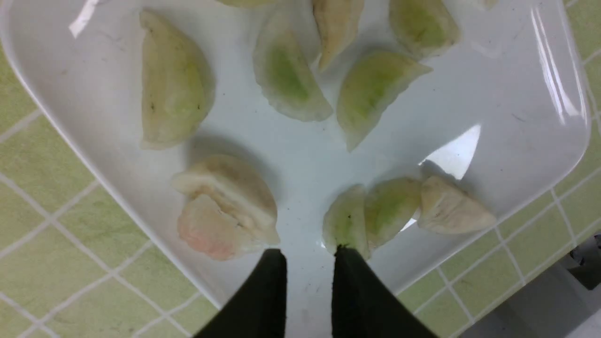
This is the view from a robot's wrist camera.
> Find the depth of the surface at x=8, y=140. Reply in plain English.
About 183 mm from the camera.
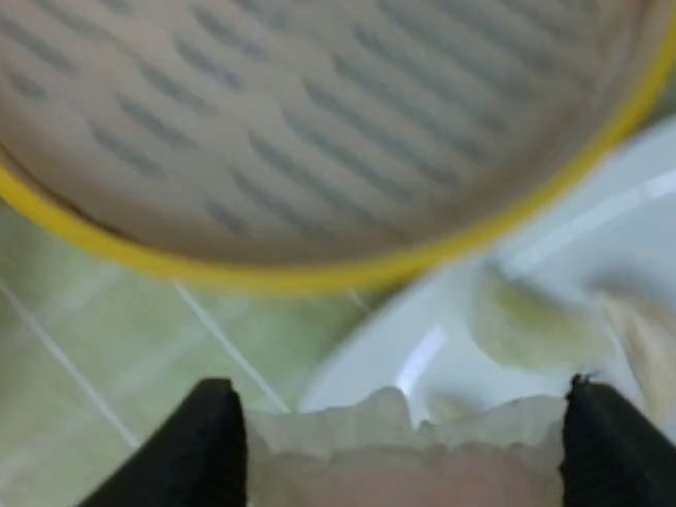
> Find the depth of the surface at x=645, y=469. Reply in plain English.
About 91 mm from the camera.
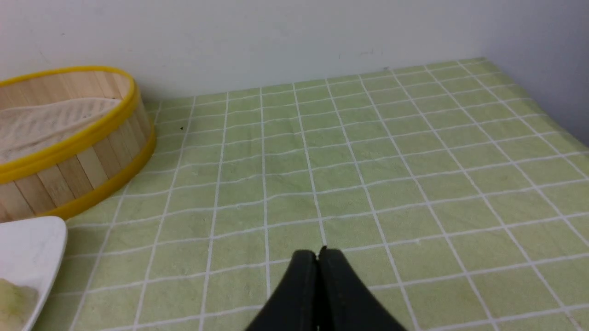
> Find the depth of the surface at x=285, y=298. Reply in plain English.
About 87 mm from the camera.
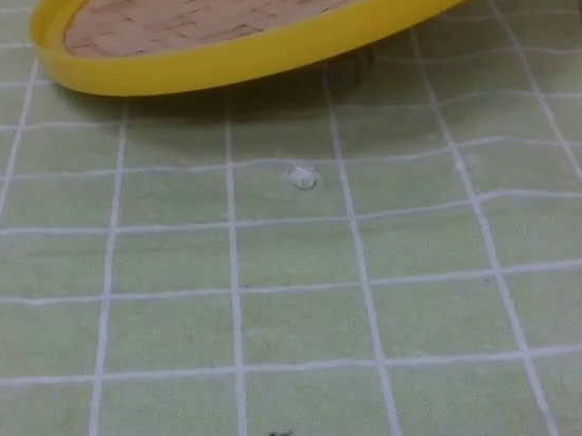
> Find the depth of the surface at x=576, y=117. Reply in plain English.
About 430 mm from the camera.
